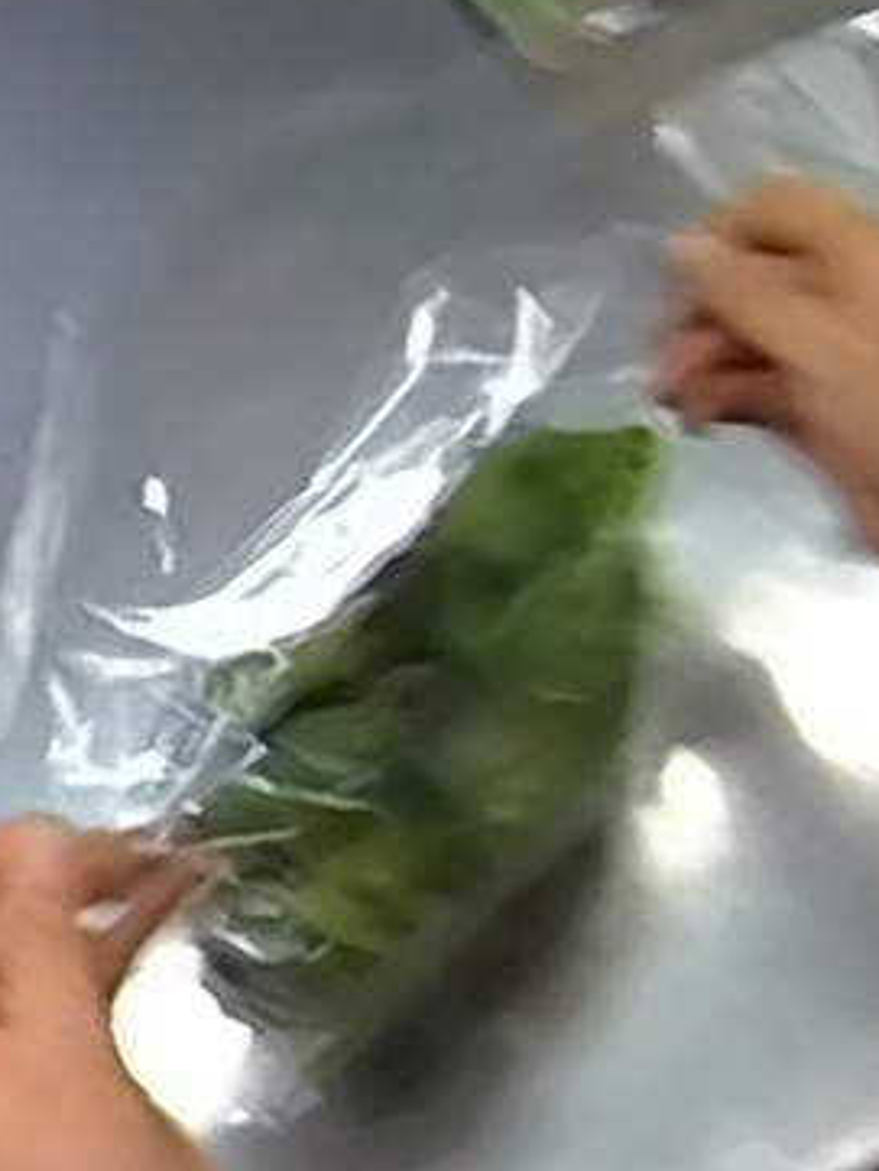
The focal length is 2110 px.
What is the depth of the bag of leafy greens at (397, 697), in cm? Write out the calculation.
Edges: (76, 811), (585, 323)
Physical span ≈ 18.6 cm
Span in pixels = √((585 - 76)² + (811 - 323)²) = 705 px
Distance = focal length · physical span / span in pixels = 2110 · 18.6 / 705 = 55.7 cm
